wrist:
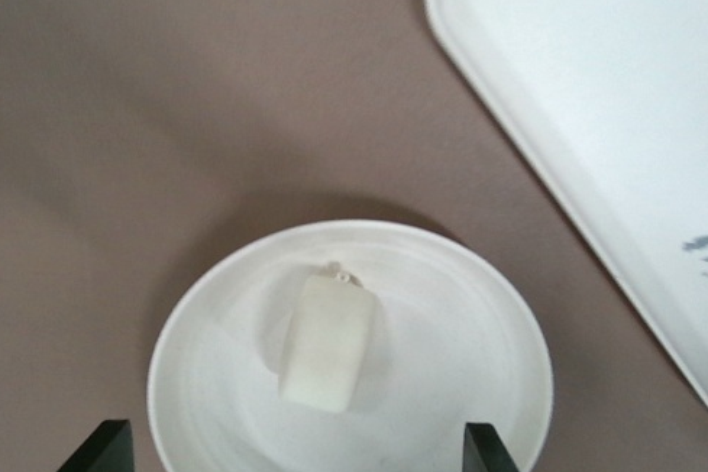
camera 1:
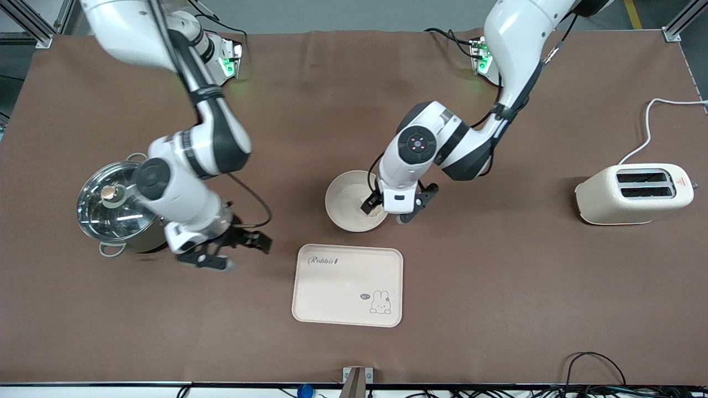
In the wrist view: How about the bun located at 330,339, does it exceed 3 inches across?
no

